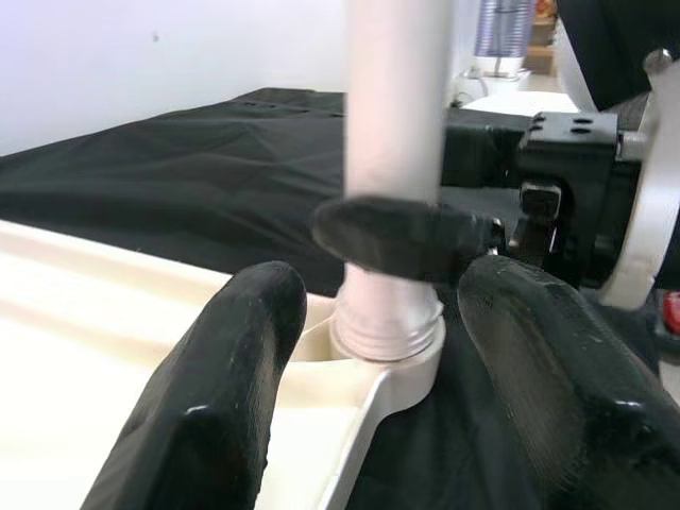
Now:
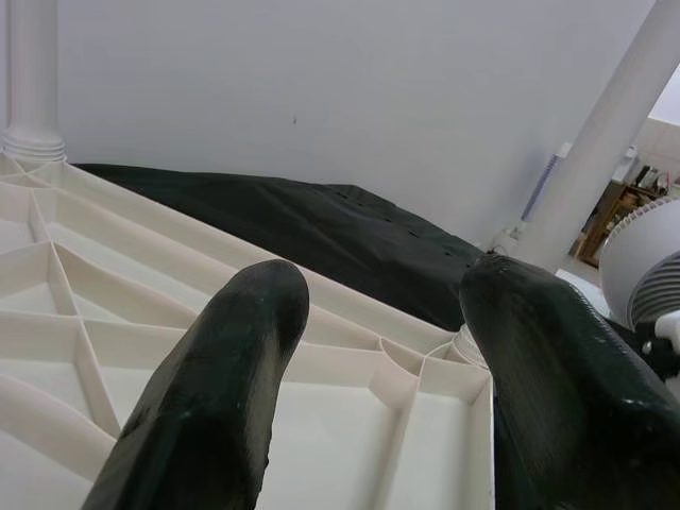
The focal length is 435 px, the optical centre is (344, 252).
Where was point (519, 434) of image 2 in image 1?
on the gripper
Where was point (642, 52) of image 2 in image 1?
out of view
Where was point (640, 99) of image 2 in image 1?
out of view
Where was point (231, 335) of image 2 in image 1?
on the gripper
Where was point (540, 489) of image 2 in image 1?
on the gripper
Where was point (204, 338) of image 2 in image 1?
on the gripper
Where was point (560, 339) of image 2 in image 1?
on the gripper
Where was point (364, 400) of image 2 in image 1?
hidden
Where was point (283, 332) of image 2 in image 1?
on the gripper
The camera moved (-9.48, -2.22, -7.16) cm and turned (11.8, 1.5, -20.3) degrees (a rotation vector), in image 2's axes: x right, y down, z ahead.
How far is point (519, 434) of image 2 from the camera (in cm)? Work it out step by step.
In image 1: it moves with the camera, so can't triangulate
Depth ≈ 7.0 cm
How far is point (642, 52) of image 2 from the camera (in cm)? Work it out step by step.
In image 1: out of view, so can't triangulate
Depth ≈ 24.9 cm
